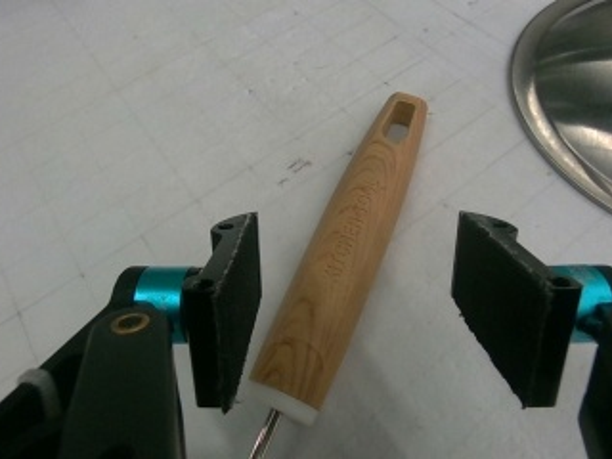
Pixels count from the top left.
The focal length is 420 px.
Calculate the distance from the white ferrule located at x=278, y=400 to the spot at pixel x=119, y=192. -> 4.2in
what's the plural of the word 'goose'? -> geese
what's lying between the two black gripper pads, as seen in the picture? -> a utensil's wood-look handle
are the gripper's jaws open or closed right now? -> the jaws are open, with a wide gap between them.
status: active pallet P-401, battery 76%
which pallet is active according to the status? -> the active pallet is P-401.
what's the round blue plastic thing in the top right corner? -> the round thing in the top right corner is actually shiny silver metal, not blue plastic.
